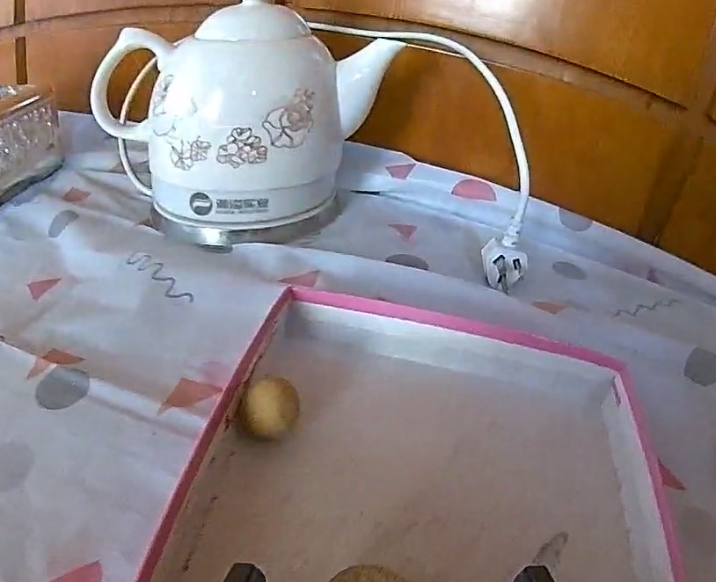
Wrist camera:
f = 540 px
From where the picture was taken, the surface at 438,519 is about 197 mm away.
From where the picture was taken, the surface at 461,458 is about 227 mm away.
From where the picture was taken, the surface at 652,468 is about 202 mm away.
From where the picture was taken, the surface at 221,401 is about 200 mm away.
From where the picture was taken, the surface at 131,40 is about 347 mm away.
